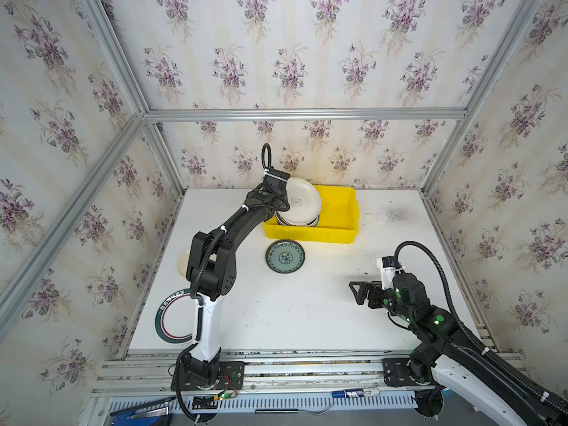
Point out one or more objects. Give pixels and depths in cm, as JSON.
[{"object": "blue tool under rail", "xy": [132, 416], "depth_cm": 66.1}, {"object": "aluminium base rail", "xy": [278, 380], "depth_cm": 73.8}, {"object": "aluminium cage frame", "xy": [145, 117], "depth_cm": 94.3}]
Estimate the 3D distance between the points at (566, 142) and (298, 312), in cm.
87.6
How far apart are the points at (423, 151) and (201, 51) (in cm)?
96.1
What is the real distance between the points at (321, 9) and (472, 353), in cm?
98.1
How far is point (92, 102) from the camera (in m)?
0.746
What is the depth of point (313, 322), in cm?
84.4
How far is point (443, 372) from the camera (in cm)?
61.2
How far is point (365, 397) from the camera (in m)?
0.711
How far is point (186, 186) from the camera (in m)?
1.249
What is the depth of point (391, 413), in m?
0.702
